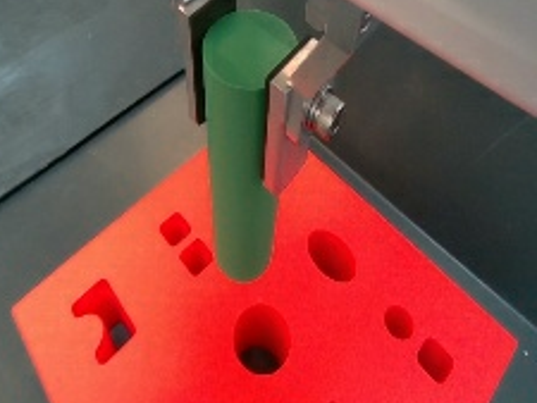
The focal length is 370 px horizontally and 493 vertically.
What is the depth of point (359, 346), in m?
0.225
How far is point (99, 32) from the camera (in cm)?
38.9
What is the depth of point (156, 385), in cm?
21.6
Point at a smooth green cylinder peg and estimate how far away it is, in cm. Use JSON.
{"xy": [242, 51], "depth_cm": 12.2}
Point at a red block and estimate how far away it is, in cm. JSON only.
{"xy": [354, 375], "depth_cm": 21.7}
